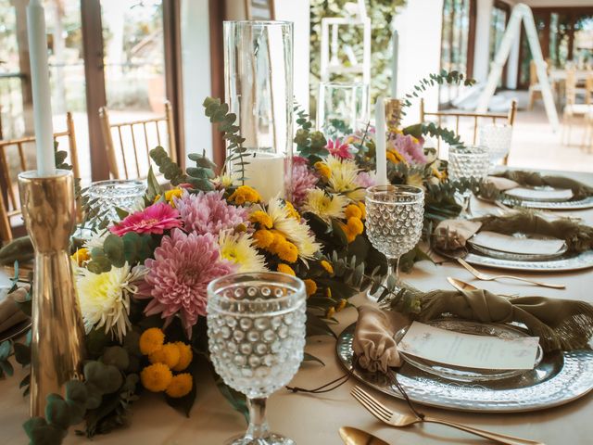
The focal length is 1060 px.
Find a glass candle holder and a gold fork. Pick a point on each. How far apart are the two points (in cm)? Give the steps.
Glass candle holder: at (262, 100), depth: about 159.3 cm
Gold fork: at (510, 277), depth: about 171.1 cm
Difference in the image plane: about 48.1 cm
Depth difference = 171.1 - 159.3 = 11.8 cm
Distance = sqrt(difference in the image plane^2 + depth difference^2) = sqrt(48.1^2 + 11.8^2) = 49.5 cm
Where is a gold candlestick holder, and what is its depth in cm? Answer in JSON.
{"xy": [52, 285], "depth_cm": 119.1}
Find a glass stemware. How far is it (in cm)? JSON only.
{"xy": [394, 223], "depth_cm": 153.6}
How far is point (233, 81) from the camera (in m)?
1.589
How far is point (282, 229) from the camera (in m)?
1.440
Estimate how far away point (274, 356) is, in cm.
111.9
